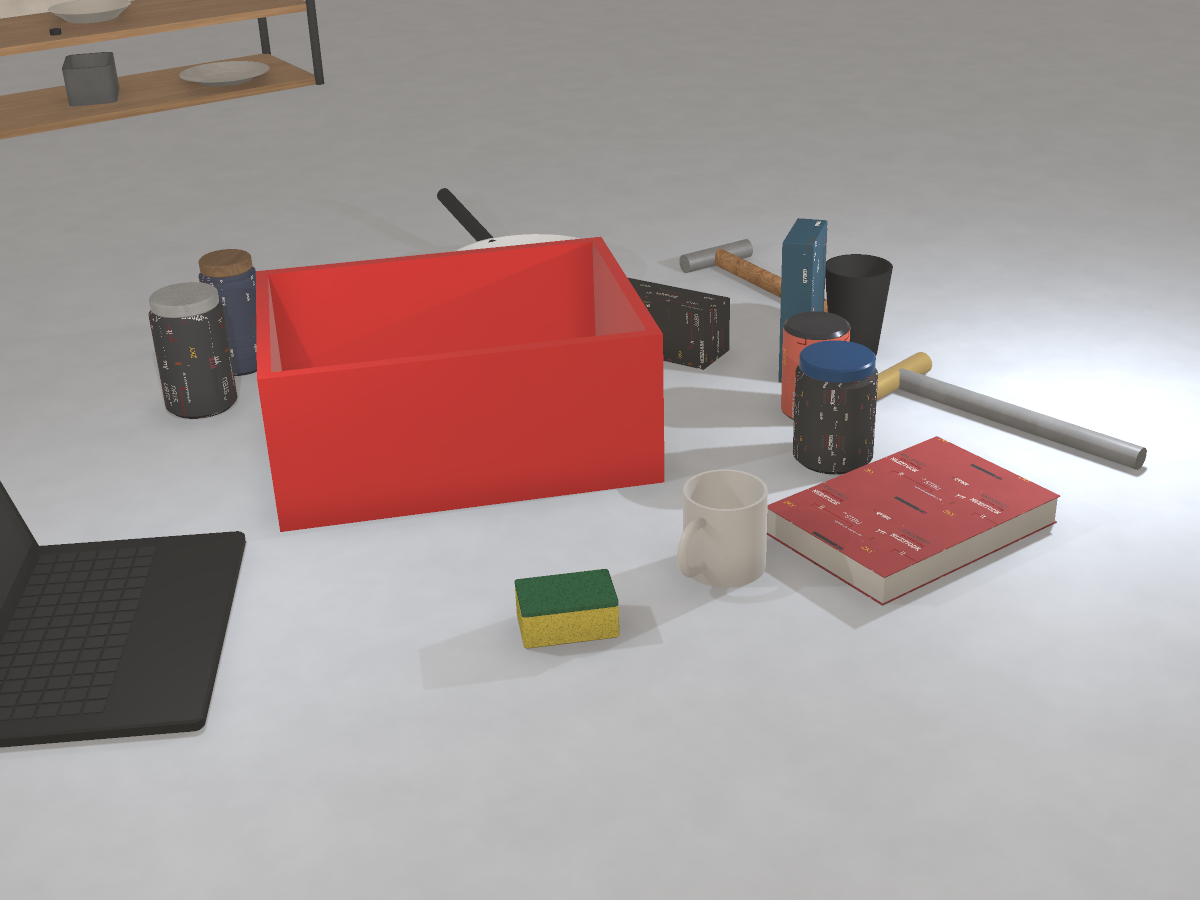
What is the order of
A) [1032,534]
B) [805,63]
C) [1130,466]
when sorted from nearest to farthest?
[1032,534]
[1130,466]
[805,63]

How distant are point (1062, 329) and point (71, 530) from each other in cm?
121.1

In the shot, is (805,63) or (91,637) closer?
(91,637)

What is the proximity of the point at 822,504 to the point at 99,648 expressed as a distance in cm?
68.6

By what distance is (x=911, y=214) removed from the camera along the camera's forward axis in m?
2.295

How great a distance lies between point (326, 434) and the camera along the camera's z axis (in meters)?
1.459

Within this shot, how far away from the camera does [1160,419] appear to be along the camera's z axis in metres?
1.658

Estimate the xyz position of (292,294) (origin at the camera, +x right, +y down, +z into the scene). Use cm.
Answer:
(-35.0, -17.7, 168.6)

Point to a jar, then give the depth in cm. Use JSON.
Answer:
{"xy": [835, 407], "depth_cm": 152.6}

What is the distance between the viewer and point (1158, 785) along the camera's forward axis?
112.4 centimetres

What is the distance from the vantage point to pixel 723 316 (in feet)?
5.982

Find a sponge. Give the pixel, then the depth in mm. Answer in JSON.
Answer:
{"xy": [567, 608], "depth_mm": 1291}

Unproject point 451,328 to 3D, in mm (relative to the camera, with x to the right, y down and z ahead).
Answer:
(-175, -143, 1745)

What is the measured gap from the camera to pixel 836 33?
11.243ft

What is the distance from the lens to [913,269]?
2088 mm

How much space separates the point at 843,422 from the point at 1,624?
0.837 m

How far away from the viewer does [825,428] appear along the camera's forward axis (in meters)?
1.540

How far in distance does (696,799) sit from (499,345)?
0.776 m

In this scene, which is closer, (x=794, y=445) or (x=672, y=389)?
(x=794, y=445)
